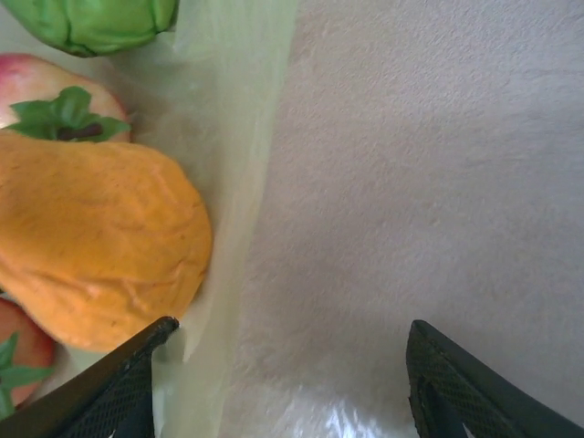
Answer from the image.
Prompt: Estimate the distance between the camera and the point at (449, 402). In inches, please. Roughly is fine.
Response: 3 in

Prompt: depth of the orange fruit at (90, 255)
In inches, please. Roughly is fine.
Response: 4 in

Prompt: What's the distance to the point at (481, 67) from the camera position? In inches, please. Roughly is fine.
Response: 4 in

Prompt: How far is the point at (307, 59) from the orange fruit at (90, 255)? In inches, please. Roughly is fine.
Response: 4 in

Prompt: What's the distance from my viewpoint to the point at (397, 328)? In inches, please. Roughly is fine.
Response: 4 in

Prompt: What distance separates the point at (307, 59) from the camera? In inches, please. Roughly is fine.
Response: 5 in

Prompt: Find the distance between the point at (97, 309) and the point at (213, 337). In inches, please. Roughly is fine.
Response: 2 in

